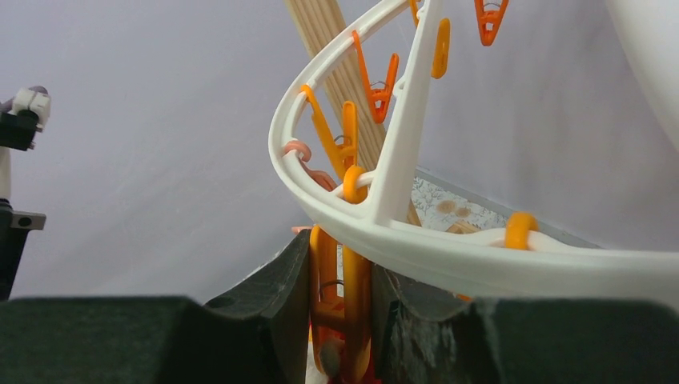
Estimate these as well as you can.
Q1. Depth of the spot at pixel x=307, y=322 from the viewer? Use a full sentence.
A1. The spot at pixel x=307, y=322 has a depth from the camera of 4.1 in.

Q2. What's the distance from my viewpoint to the spot at pixel x=2, y=259? Use a full sentence.
A2. The picture puts the spot at pixel x=2, y=259 at a depth of 8.2 in.

Q3. Depth reading at the spot at pixel x=412, y=305? Use a full sentence.
A3. The camera sees the spot at pixel x=412, y=305 at a depth of 2.8 in.

